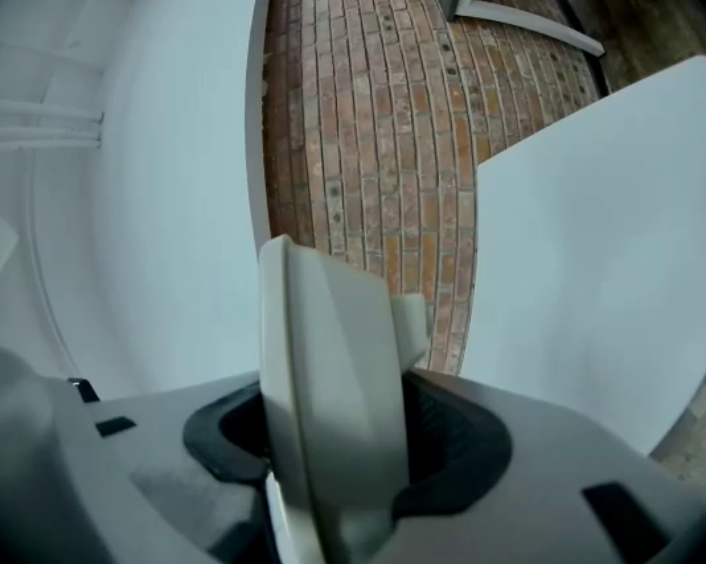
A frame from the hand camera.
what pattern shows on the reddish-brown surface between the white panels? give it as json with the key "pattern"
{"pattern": "brick"}
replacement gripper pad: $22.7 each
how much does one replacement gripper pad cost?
one replacement gripper pad costs $22.7.
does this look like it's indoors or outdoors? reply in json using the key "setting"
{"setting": "indoors"}
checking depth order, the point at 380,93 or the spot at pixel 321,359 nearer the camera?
the spot at pixel 321,359
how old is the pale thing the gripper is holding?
i can't tell its age from the photo.
